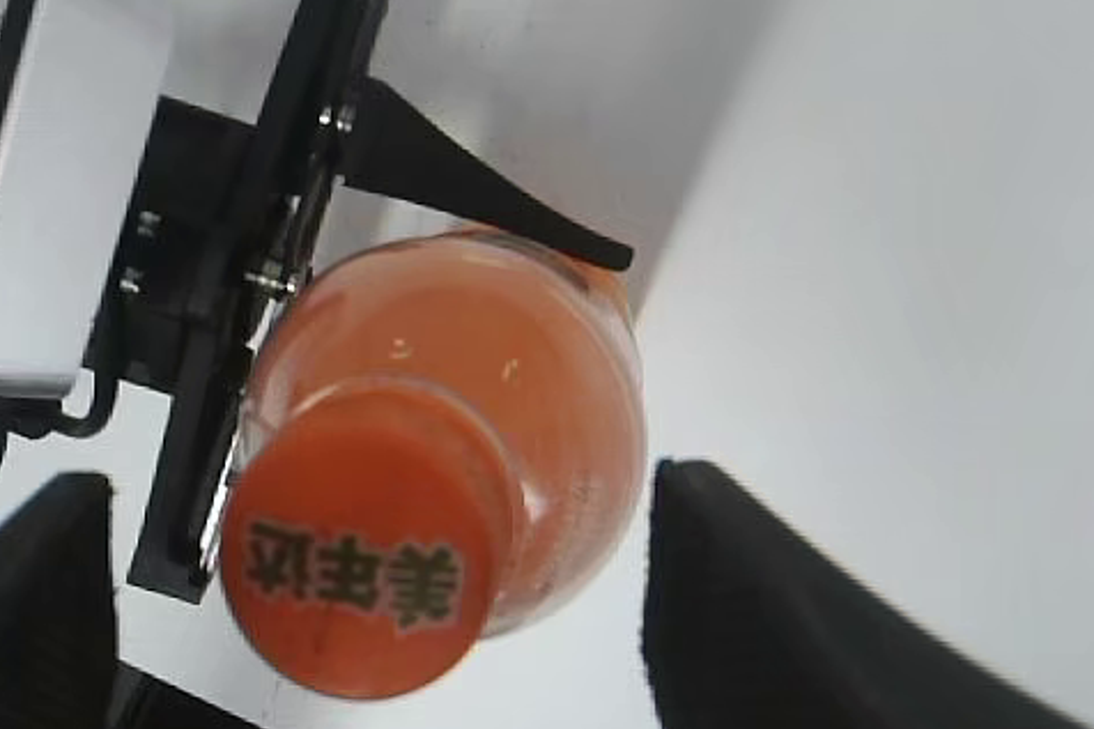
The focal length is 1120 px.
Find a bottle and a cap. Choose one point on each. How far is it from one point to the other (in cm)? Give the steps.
Bottle: at (442, 417), depth: about 11.6 cm
Cap: at (371, 520), depth: about 10.9 cm
Offset in the image plane: about 1.2 cm
Depth offset = 11.6 - 10.9 = 0.7 cm
Straight-line distance = sqrt(offset in the image plane^2 + depth offset^2) = sqrt(1.2^2 + 0.7^2) = 1.4 cm
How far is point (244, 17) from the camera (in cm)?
35.5
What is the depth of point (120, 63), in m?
0.176
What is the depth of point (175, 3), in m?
0.360
